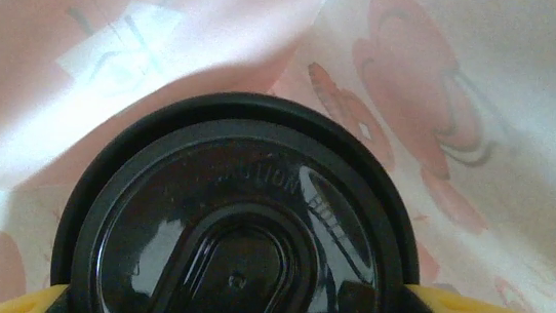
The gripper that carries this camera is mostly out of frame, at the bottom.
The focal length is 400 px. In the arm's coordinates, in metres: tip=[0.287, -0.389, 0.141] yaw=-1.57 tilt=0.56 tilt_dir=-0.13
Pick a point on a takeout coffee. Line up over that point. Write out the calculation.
Takeout coffee: at (236, 261)
Where the gripper would land: (238, 306)
Gap right in the image ≈ 0.000 m
Gap up in the image ≈ 0.010 m
Image right, in the arm's axes = (cos(yaw), sin(yaw)) = (cos(-1.57), sin(-1.57)) = (0.001, -1.000)
Image up, in the arm's axes = (-sin(yaw), cos(yaw)) = (1.000, 0.001)
Move = gap right · image right + gap up · image up = 0.000 · (0.001, -1.000) + 0.010 · (1.000, 0.001) = (0.010, 0.000) m
Goal = tip + move = (0.287, -0.389) + (0.010, 0.000) = (0.297, -0.389) m
Distance to move = √(0.010² + 0.000²) = 0.010 m
Lined up already (within 0.02 m)? 0.010 < 0.02, so yes
